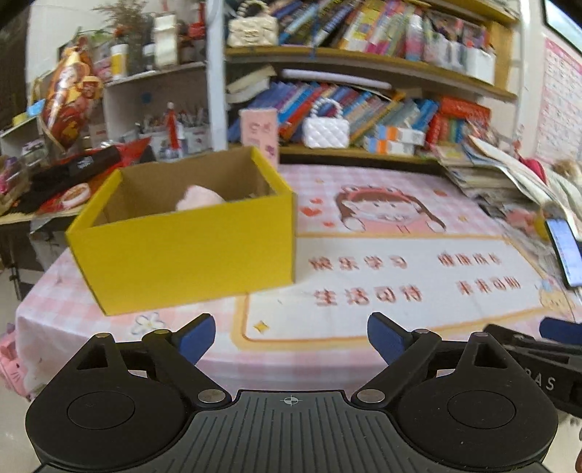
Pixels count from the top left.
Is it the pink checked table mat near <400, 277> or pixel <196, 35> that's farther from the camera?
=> pixel <196, 35>
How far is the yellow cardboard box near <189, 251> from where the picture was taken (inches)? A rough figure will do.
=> 10
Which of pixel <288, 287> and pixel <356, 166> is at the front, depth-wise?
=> pixel <288, 287>
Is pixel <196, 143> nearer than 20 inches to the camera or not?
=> no
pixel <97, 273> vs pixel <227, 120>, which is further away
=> pixel <227, 120>
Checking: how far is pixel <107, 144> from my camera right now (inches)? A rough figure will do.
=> 26
